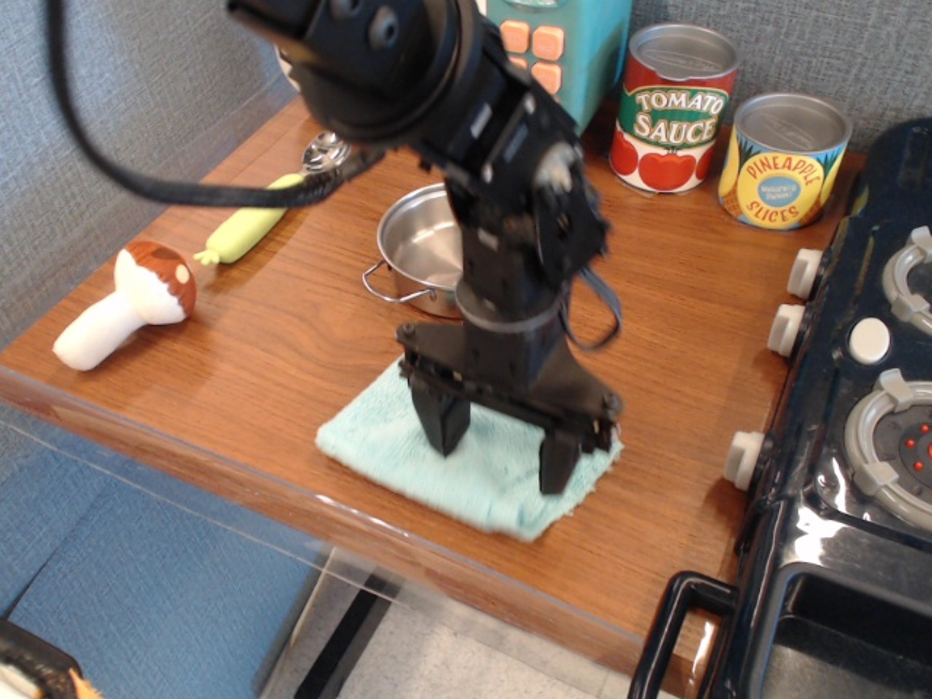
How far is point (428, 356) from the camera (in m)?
0.372
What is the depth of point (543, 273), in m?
0.304
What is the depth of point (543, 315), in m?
0.324
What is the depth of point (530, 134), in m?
0.248
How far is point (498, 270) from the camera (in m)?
0.310
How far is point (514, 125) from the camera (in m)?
0.240
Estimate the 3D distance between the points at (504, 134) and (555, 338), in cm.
14.3
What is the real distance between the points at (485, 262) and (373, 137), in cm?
11.3
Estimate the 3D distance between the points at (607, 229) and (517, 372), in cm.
6.7
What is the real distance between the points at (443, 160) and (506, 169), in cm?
2.1
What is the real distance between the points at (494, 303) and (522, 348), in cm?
2.3
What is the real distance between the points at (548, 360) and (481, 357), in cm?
3.3
